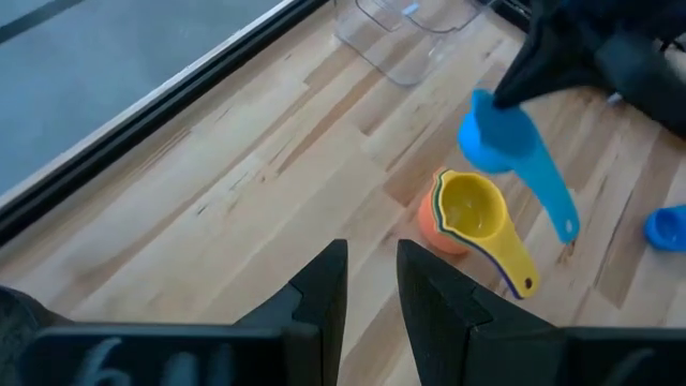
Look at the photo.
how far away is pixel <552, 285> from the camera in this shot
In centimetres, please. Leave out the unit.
40.1
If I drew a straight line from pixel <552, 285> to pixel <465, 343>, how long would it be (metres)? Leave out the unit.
0.414
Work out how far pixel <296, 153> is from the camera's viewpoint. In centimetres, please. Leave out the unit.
41.3
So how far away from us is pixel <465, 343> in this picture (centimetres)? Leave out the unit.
6.0
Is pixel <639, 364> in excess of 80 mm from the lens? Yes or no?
No.
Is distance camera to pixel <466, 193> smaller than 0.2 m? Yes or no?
No.
